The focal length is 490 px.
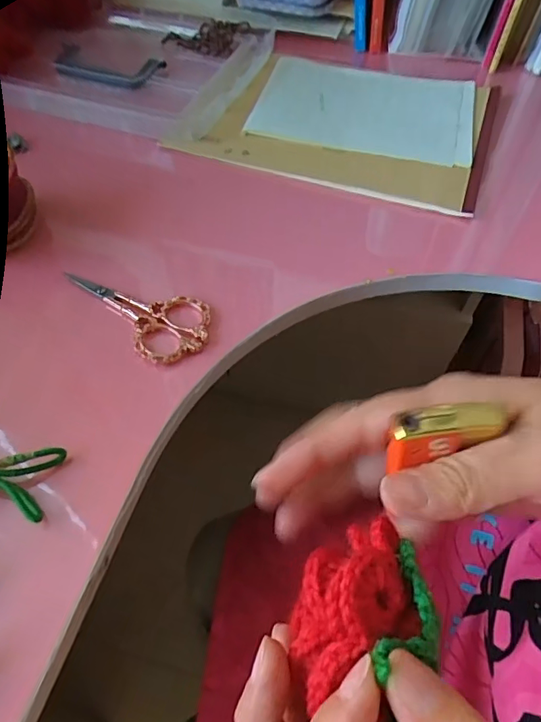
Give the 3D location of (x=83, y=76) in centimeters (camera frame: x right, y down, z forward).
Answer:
(-17.5, -26.7, 46.1)

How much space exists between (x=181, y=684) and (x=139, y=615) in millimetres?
136

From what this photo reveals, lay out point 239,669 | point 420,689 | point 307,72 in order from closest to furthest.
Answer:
point 420,689 < point 239,669 < point 307,72

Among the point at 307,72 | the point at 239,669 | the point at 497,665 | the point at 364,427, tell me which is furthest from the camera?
the point at 307,72

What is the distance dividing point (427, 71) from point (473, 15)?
0.244 feet

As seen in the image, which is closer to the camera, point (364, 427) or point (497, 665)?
point (364, 427)

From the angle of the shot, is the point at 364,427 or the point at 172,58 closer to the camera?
the point at 364,427

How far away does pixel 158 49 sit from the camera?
19.51 inches

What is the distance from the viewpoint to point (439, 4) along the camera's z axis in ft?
1.414

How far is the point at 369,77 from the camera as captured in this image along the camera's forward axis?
0.473 m

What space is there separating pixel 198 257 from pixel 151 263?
7.5cm

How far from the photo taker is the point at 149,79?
460 mm

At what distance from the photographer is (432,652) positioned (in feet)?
0.491

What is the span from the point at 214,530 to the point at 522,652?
308mm

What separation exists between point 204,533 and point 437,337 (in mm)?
564

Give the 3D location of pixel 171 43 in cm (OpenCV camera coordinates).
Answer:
(-10.2, -32.6, 50.5)

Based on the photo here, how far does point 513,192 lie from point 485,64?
0.144 metres

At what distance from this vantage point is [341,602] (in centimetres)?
14.9

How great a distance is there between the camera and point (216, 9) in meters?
0.556

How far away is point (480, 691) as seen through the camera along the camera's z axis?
0.339m

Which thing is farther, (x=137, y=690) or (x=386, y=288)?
(x=137, y=690)

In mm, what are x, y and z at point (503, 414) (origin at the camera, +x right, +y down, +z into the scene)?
(84, 19, 177)

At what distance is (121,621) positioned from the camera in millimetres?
843
